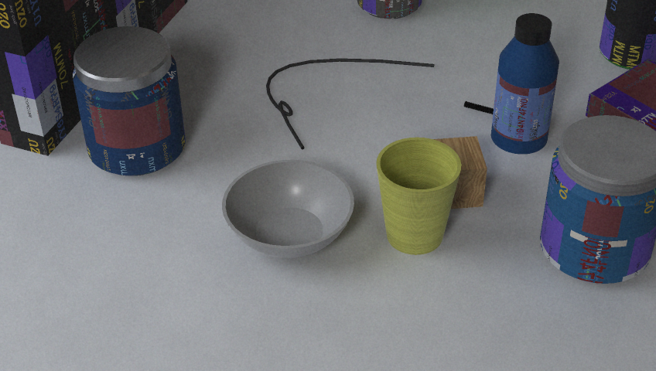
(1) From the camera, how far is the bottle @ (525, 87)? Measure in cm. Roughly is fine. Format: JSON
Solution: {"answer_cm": 95}
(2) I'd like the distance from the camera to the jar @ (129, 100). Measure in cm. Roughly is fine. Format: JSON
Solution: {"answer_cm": 92}
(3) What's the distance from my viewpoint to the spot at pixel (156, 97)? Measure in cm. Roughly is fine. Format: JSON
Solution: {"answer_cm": 93}
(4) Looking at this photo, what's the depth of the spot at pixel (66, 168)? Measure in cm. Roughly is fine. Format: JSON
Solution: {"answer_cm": 99}
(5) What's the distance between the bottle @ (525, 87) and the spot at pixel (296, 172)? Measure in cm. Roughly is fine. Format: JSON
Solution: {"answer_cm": 21}
